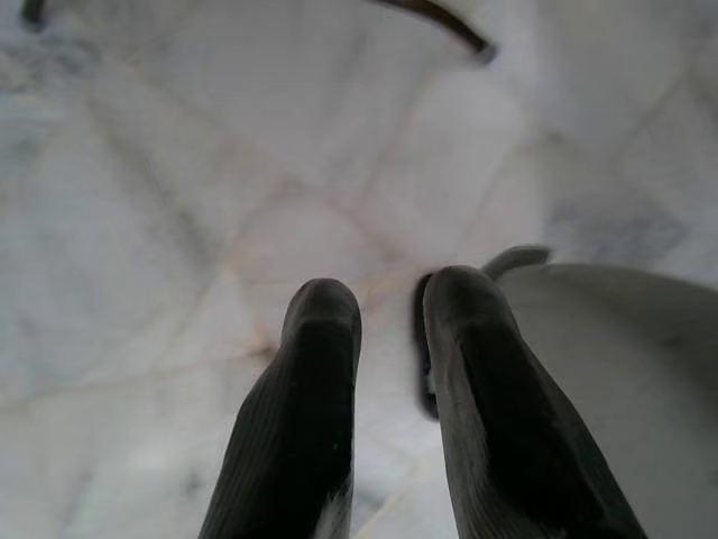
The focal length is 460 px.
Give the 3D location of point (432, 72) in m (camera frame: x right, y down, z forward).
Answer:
(0.091, -0.261, 0.612)

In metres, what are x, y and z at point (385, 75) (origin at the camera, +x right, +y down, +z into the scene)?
(0.028, -0.257, 0.613)

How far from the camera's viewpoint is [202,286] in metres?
0.612

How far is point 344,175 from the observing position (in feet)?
2.014

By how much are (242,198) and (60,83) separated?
294 millimetres

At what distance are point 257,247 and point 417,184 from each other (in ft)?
0.757

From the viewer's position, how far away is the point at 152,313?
0.611m

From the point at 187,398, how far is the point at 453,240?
0.418 m

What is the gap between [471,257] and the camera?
611mm

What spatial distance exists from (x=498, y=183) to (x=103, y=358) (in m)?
0.582

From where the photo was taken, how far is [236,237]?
0.614 meters

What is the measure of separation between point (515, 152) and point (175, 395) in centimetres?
56.7

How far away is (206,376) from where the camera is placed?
61.3 centimetres

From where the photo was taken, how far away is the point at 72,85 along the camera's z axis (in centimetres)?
61.6

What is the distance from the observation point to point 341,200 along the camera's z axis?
61.3 centimetres

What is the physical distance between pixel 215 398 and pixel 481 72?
566mm

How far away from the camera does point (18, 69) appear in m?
0.616

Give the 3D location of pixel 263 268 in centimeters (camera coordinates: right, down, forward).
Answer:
(-13.5, 0.2, 61.2)
